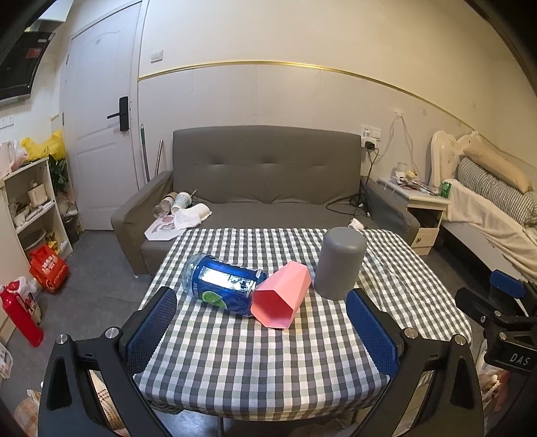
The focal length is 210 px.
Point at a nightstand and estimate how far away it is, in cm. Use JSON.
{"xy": [429, 225], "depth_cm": 118.4}
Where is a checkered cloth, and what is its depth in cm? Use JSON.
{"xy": [217, 361], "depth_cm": 21.3}
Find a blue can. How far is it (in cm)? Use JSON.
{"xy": [226, 285], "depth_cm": 25.9}
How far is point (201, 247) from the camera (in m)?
0.439
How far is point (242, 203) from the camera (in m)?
1.190
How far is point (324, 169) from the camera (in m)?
1.161
